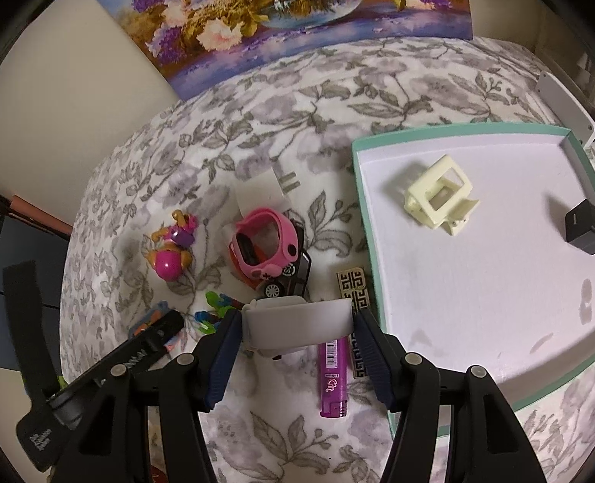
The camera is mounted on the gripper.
When you look at this photo, can you tell me which of the two, the pink watch located at column 265, row 243 or the purple lighter located at column 332, row 377, is positioned farther away from the camera that took it? Answer: the pink watch
Distance between the white plug located at column 263, row 189 and the pink watch located at column 265, row 243 please Answer: 4.9 cm
how far is the teal-rimmed white tray located at column 369, row 226 from the purple lighter located at column 332, row 377 in real life Answer: 11.2 cm
closer one? the toy car located at column 288, row 277 / the white plug located at column 263, row 189 Answer: the toy car
